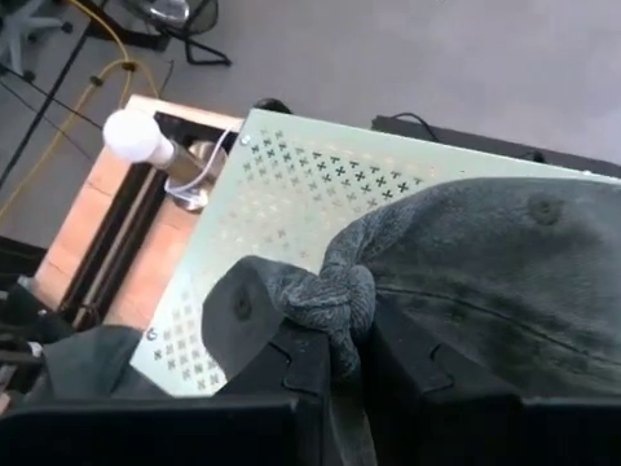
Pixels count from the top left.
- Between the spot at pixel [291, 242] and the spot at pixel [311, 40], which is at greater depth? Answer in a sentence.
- For the spot at pixel [291, 242] versus the spot at pixel [311, 40], the deeper object is the spot at pixel [311, 40].
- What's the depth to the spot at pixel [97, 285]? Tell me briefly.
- The spot at pixel [97, 285] sits 1.9 ft from the camera.
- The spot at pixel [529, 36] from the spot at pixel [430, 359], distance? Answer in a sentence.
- The 3D distance between the spot at pixel [529, 36] and the spot at pixel [430, 359] comes to 5.2 ft.
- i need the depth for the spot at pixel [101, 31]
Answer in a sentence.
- Looking through the camera, the spot at pixel [101, 31] is about 8.0 ft away.
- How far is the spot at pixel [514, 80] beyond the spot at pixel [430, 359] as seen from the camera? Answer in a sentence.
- The difference in camera distance, the spot at pixel [514, 80] minus the spot at pixel [430, 359], is 4.1 ft.
